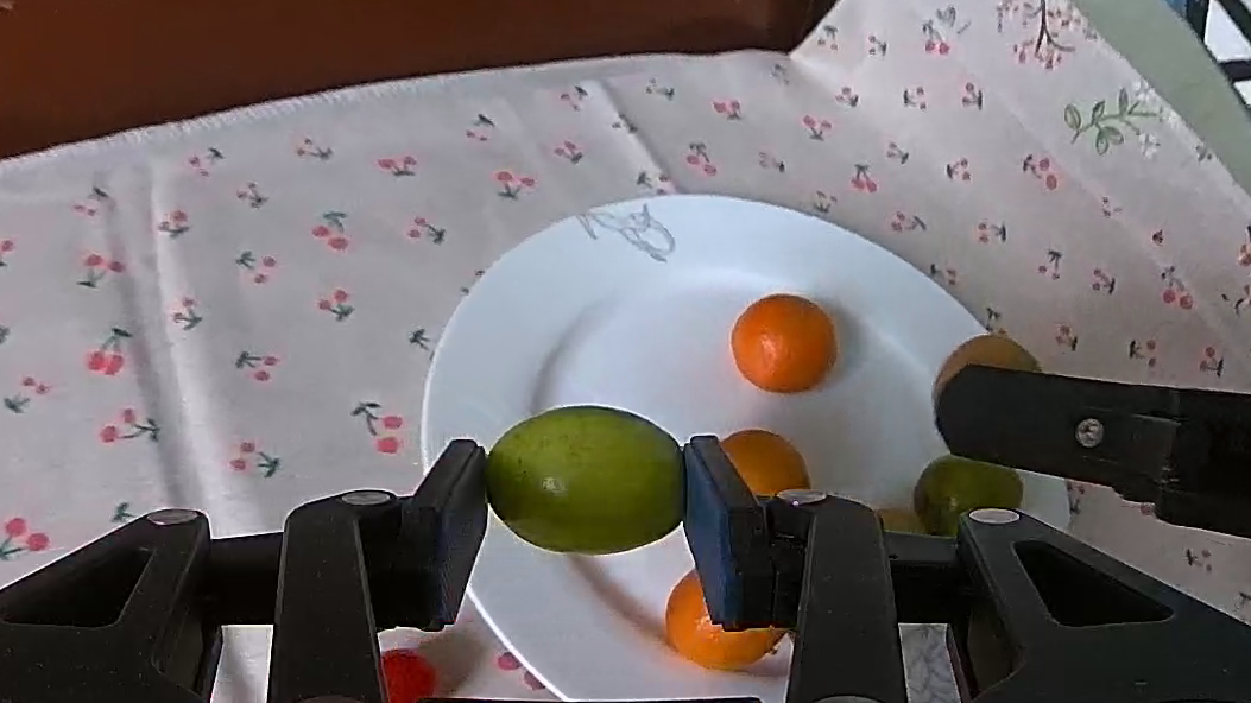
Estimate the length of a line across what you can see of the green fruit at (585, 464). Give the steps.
Actual span ≈ 2.5 cm
Endpoints: (585, 407), (585, 552)
Apparent span = 552 − 407 = 145 px
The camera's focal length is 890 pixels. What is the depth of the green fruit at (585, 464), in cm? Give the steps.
Distance = focal length × actual span / apparent span = 890 × 2.5 / 145 = 15.3 cm
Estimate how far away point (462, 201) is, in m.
0.319
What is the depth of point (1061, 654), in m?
0.063
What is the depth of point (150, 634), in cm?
6.8
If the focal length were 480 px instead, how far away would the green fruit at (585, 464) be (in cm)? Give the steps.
Distance = focal length × actual span / apparent span = 480 × 2.5 / 145 = 8.3 cm
